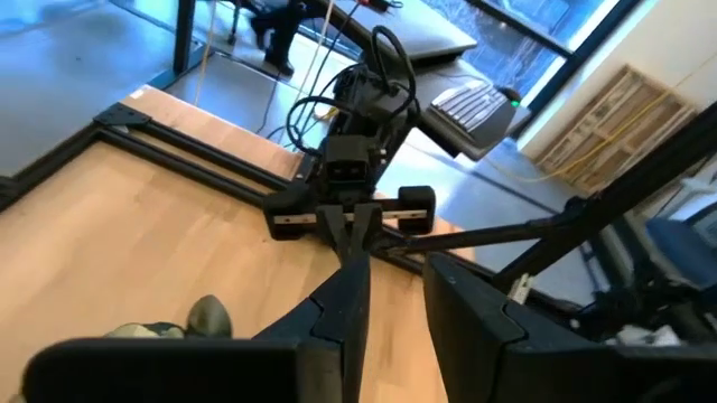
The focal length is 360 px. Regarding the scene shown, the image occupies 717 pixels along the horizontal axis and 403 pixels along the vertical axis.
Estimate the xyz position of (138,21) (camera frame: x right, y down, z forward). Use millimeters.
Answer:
(-1355, -1112, 2175)

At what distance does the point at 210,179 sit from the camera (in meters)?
0.597

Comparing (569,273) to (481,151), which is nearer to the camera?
(481,151)

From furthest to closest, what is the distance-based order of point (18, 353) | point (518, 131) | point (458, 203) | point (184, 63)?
point (518, 131), point (458, 203), point (184, 63), point (18, 353)

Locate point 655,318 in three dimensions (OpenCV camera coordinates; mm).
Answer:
(519, 200, 632)

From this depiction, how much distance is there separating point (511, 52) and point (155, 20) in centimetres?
280.0

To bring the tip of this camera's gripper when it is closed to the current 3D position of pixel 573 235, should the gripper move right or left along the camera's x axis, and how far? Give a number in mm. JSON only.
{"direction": "right", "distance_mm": 311}

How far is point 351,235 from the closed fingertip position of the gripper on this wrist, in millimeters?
275

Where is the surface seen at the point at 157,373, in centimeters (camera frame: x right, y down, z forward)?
(-2.0, 1.7, 3.6)

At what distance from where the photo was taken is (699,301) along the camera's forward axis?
0.591 metres

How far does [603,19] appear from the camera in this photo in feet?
9.120

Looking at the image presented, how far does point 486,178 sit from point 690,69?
5.406 ft

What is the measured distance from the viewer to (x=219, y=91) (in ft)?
6.706

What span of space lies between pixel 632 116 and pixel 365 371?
341.8 cm

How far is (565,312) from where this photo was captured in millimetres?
755

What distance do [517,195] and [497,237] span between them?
2.482m

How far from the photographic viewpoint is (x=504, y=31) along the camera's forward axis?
10.273 feet

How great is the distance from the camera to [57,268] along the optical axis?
1.400 ft

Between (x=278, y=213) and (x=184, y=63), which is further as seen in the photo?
(x=184, y=63)

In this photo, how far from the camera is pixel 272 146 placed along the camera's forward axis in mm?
730

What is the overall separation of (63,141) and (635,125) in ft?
12.106

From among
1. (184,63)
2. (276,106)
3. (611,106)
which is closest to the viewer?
(184,63)

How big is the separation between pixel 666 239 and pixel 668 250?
0.070 metres

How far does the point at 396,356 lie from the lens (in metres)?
0.544

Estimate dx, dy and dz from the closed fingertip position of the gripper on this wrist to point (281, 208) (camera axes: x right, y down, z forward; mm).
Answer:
(-97, -15, 285)

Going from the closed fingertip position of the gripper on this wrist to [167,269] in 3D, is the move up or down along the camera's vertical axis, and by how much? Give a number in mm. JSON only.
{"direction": "down", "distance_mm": 67}

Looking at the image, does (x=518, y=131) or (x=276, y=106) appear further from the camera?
(x=518, y=131)
